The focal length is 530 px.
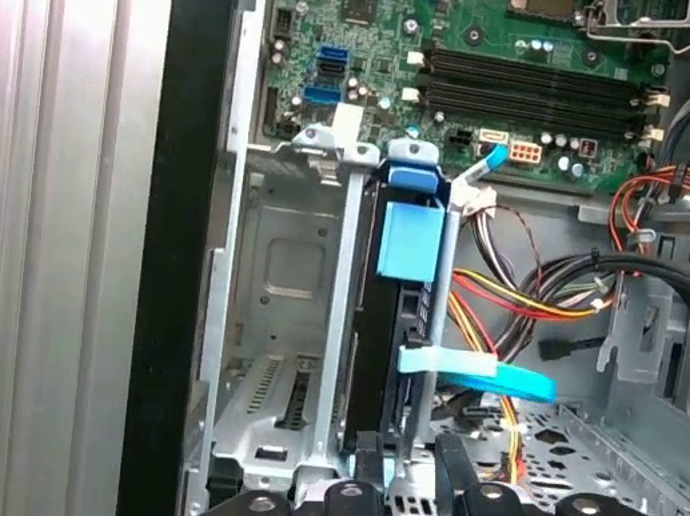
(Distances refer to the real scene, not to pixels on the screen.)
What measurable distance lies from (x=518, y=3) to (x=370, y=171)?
0.680 feet

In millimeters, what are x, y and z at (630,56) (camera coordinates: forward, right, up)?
(321, 181, 128)

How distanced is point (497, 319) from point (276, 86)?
8.00 inches

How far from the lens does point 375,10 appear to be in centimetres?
31.8

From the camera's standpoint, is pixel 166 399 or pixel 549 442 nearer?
pixel 166 399

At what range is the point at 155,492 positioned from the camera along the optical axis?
17.6 centimetres

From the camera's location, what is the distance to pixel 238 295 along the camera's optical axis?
345mm

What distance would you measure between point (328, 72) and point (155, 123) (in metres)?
0.12

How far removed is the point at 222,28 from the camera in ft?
0.54

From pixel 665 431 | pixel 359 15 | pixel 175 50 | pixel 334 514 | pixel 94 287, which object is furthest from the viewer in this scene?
pixel 94 287

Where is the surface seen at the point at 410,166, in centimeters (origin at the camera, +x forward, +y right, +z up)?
(18.5, 2.3, 3.2)

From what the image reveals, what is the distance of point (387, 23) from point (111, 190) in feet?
0.67

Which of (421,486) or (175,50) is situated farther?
(421,486)

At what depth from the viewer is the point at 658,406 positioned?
0.947 ft

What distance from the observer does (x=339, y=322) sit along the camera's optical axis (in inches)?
7.58

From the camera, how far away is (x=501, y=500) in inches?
4.21

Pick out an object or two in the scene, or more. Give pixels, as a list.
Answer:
- light-blue flat cable [477,383]

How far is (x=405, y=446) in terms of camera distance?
204 millimetres
